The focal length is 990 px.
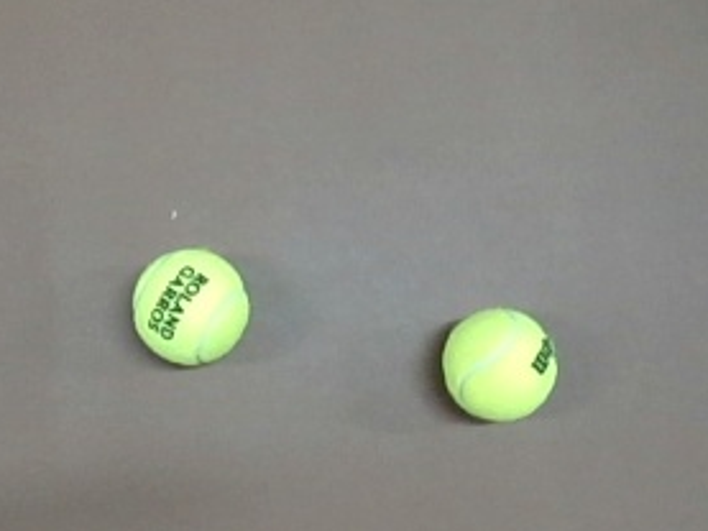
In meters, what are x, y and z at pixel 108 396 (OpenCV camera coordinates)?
(-0.153, 0.082, 0.604)

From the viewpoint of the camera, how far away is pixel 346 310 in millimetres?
630

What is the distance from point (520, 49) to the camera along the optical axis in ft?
2.175

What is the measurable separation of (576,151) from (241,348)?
0.826ft

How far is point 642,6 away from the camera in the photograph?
0.677 meters

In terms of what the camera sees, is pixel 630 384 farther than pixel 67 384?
Yes

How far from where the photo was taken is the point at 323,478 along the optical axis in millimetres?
616

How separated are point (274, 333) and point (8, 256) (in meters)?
0.173

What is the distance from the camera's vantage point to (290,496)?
2.007 feet

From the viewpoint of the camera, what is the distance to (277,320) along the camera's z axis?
623 mm

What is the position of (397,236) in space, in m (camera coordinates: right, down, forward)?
(0.027, -0.018, 0.639)

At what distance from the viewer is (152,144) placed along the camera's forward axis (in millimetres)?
625

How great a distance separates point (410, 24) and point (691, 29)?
0.187 m

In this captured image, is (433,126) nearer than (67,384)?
No

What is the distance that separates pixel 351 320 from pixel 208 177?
12.8cm

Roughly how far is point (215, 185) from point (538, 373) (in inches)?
9.05

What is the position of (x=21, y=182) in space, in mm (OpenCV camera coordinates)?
(-209, -52, 611)

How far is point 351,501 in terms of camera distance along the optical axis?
61.6 cm

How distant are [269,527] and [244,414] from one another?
0.072 m

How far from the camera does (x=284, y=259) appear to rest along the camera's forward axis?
62.8cm
